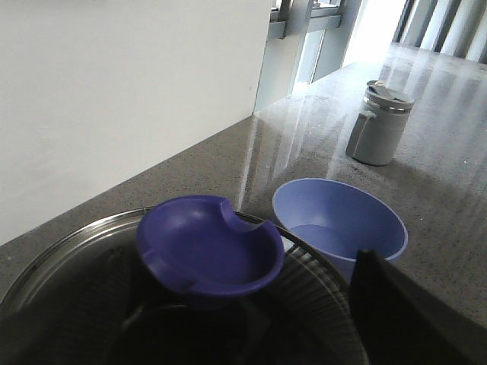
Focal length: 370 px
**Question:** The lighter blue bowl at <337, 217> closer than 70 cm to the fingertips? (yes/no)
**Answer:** yes

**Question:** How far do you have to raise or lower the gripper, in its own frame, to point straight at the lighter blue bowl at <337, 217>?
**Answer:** down: 15.8 cm

